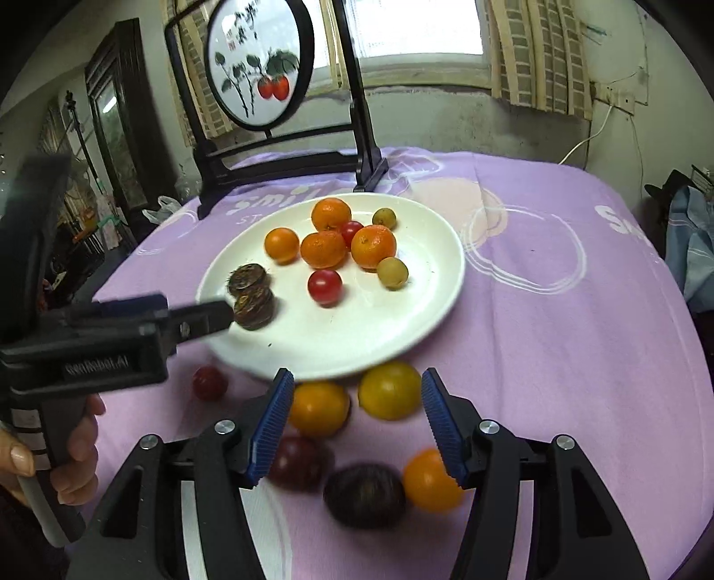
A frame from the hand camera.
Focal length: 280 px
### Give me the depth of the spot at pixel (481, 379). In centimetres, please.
roughly 17.5 centimetres

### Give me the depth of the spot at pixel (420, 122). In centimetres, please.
roughly 81.7 centimetres

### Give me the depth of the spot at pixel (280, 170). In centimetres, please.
roughly 44.2 centimetres

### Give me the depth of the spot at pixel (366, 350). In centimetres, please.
roughly 20.1 centimetres

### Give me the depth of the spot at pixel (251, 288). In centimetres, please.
roughly 23.6 centimetres

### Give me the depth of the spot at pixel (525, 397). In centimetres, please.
roughly 15.5 centimetres

